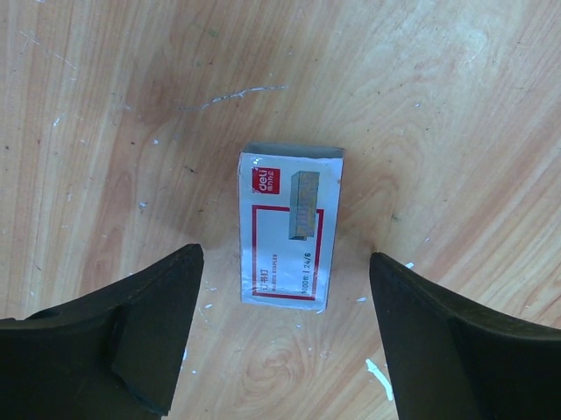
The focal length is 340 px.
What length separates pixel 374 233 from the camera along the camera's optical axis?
14.7 centimetres

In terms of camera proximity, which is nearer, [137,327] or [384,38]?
[137,327]

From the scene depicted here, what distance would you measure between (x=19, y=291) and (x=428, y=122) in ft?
0.687

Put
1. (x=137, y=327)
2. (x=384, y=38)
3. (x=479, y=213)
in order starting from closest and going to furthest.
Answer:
1. (x=137, y=327)
2. (x=384, y=38)
3. (x=479, y=213)

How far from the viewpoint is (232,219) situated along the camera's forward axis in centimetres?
14.9

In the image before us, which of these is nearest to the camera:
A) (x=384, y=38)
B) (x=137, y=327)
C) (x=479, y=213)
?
(x=137, y=327)

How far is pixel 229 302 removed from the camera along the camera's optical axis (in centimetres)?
16.7

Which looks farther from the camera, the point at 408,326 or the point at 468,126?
the point at 468,126

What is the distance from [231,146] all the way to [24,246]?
115 mm

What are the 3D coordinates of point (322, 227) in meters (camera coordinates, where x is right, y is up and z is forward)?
(0.014, -0.006, 0.130)

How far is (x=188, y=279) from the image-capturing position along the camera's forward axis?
0.130 meters

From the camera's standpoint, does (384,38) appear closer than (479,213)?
Yes

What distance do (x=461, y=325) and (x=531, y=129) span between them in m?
0.094

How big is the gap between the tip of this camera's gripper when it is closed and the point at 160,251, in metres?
0.058

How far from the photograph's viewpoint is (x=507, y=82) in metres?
0.119

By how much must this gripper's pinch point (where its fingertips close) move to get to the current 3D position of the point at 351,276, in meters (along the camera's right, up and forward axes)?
(0.030, -0.010, 0.007)

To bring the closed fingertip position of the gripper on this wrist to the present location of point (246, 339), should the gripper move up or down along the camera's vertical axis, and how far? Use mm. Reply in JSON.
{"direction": "down", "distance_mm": 47}

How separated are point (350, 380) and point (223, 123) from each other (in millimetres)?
148

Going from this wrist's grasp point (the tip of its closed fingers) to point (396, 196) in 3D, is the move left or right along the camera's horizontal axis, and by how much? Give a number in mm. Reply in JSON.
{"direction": "right", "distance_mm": 46}

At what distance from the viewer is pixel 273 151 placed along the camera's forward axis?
0.410 feet

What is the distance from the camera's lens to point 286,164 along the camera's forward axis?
0.120 meters

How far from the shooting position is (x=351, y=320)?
0.167 metres

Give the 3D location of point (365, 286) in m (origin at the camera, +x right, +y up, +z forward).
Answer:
(0.037, -0.034, 0.158)

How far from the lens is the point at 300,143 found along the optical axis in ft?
0.437

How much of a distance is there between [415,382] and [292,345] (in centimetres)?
9.2

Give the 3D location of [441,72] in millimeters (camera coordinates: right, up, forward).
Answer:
(55, 50, 119)

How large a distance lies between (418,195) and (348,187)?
2.9 centimetres
